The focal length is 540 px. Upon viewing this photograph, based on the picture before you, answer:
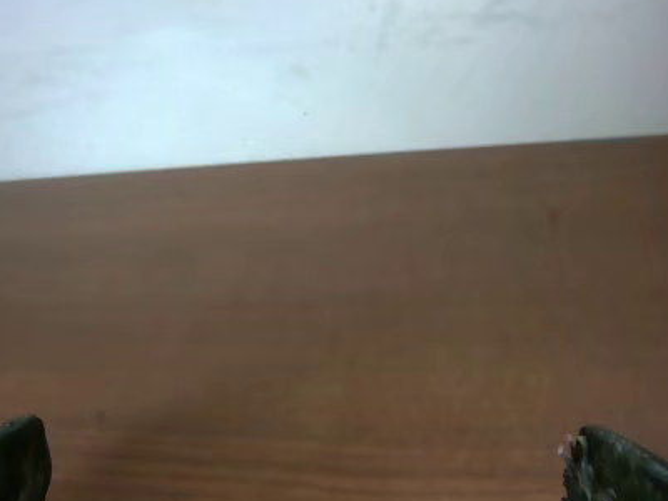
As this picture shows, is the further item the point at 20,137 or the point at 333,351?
the point at 20,137

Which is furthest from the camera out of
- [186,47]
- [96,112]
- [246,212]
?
[96,112]

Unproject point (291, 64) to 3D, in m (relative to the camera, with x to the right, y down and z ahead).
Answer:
(-0.046, -0.200, 0.581)

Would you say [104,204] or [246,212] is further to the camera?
[104,204]

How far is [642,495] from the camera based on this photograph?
0.077m

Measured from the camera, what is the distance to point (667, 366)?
319 millimetres

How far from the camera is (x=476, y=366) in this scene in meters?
0.334

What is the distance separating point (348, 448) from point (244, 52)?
1.448ft

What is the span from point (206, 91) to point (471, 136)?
302 mm

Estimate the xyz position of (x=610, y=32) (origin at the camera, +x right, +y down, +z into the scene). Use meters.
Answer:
(0.275, -0.217, 0.545)

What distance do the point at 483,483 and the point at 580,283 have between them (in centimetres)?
18.7

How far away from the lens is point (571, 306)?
14.68 inches

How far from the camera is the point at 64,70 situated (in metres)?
0.600

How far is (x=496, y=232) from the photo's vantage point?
461 millimetres

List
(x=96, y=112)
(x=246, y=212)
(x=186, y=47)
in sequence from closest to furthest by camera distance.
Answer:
1. (x=246, y=212)
2. (x=186, y=47)
3. (x=96, y=112)

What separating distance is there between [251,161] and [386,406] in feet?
1.331

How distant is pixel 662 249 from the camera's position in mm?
418

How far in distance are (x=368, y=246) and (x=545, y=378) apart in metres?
0.187

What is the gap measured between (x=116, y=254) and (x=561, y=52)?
484 mm

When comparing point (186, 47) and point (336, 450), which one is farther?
point (186, 47)

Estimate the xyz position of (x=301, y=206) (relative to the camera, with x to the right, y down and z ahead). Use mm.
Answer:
(-33, -43, 534)

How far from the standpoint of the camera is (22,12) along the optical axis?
0.569m

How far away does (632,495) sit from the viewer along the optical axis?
0.259 ft
